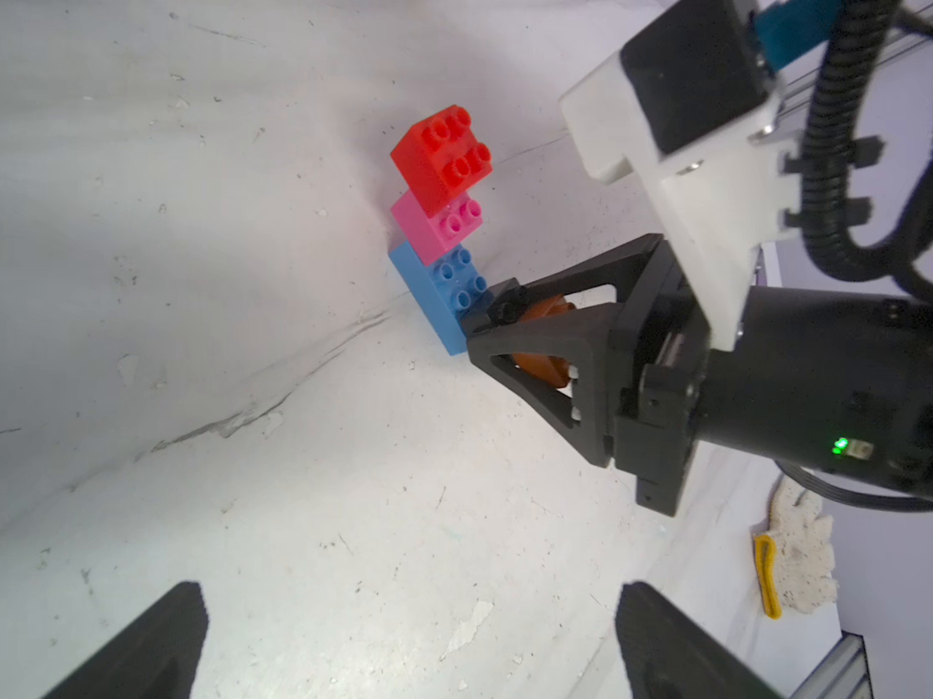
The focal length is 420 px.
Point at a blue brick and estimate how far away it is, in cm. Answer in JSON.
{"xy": [445, 287], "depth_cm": 22.0}
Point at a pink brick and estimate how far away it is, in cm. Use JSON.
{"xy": [433, 235], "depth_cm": 20.3}
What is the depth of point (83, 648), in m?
0.14
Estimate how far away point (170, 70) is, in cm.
17.6
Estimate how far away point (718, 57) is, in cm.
10.6
